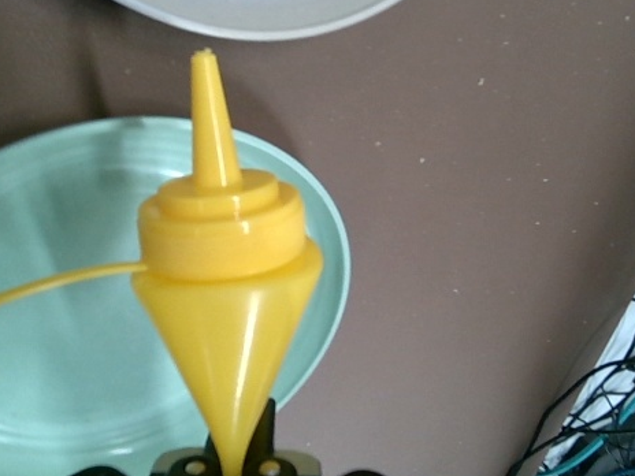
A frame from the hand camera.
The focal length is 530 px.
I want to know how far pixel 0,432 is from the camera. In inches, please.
8.8 inches
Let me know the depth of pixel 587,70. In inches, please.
12.1 inches
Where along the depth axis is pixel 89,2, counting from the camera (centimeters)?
15.9 centimeters
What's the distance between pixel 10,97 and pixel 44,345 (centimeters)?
10.7 centimeters
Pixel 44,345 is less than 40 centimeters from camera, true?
yes
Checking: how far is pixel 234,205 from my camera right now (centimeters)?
11.1 centimeters
